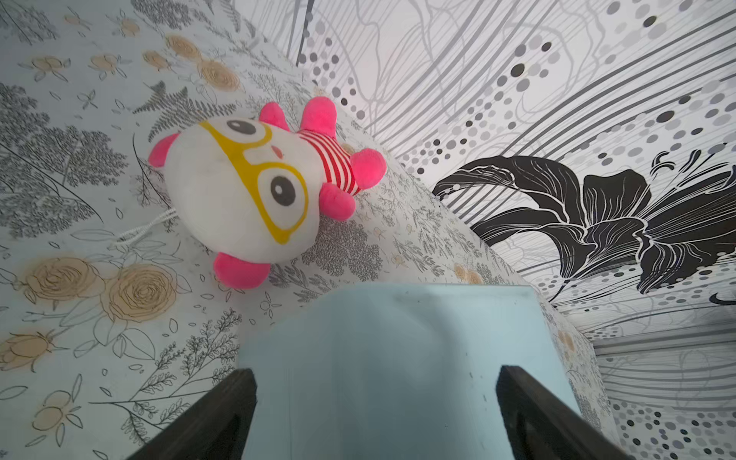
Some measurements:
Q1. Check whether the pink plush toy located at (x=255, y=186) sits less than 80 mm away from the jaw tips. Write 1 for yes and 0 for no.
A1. 0

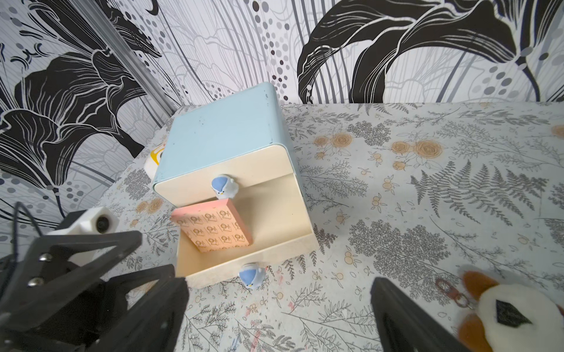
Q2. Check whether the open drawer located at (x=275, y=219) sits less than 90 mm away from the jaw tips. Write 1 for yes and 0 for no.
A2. 0

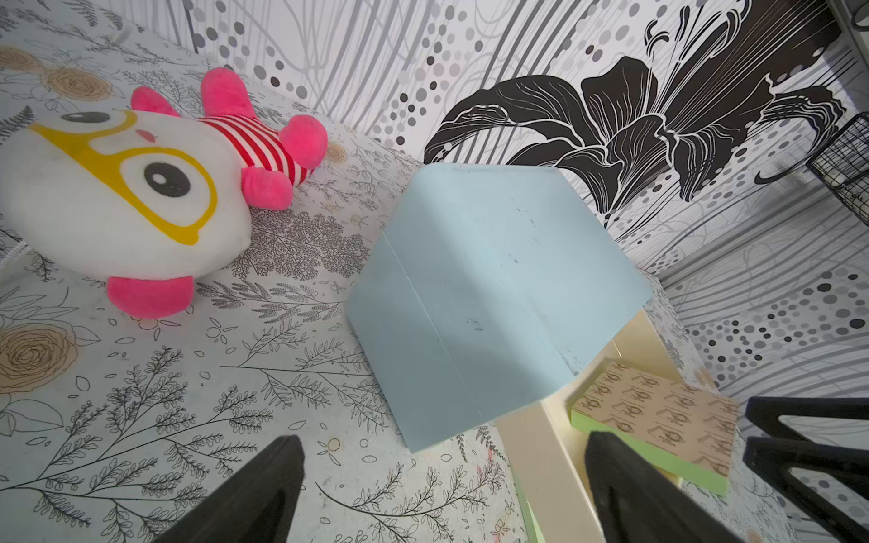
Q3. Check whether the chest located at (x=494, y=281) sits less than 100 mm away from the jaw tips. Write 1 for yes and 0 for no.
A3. 1

